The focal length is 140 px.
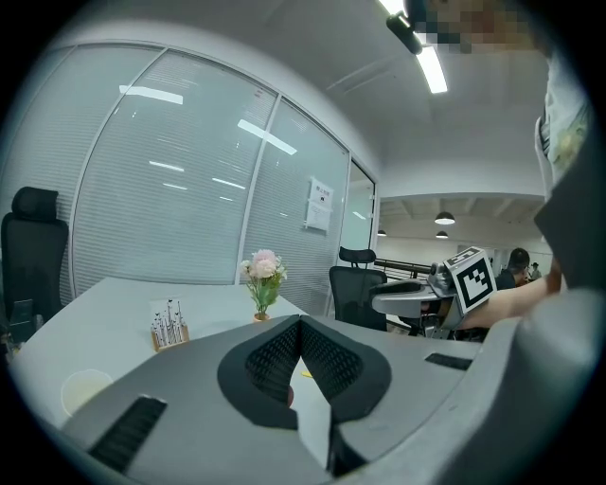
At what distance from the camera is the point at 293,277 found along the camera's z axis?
123.2 cm

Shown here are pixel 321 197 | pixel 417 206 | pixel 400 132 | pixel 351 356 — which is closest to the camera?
pixel 351 356

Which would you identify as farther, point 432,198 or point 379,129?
point 379,129

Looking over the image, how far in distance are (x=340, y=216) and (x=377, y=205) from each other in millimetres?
1146

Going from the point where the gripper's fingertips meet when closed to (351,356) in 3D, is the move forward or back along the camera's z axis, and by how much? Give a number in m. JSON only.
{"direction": "back", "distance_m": 0.058}

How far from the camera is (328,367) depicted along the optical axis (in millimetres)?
63

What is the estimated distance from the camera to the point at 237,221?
0.884 metres

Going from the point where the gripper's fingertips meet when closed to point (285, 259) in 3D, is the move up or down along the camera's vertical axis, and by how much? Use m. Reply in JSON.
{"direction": "down", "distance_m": 0.081}

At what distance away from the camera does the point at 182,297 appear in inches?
20.87

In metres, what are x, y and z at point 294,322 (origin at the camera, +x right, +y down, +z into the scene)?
(-0.006, 0.056, 0.092)

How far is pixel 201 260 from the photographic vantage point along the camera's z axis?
758 millimetres

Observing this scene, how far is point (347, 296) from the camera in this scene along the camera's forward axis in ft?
3.429

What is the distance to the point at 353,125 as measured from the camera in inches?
67.77

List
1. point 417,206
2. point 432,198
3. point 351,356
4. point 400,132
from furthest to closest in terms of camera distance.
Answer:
point 417,206, point 400,132, point 432,198, point 351,356

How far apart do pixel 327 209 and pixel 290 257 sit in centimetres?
62.4

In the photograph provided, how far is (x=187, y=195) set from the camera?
0.675 m

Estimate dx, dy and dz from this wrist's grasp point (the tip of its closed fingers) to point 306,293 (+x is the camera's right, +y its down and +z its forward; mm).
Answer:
(18, 440, 1243)

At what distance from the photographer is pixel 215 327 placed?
0.412 metres

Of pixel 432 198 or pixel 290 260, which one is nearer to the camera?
pixel 290 260

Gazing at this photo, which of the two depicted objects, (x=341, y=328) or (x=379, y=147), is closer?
(x=341, y=328)

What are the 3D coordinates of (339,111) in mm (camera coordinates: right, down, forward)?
(484, -1782, 1497)

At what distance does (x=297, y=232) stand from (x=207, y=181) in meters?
0.777

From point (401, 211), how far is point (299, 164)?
4948 millimetres

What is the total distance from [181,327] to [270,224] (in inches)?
33.62

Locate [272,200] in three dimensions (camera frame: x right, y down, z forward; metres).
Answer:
(-0.237, -0.322, 1.042)

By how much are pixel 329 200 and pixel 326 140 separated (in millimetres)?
686

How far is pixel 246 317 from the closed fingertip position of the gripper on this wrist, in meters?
0.545
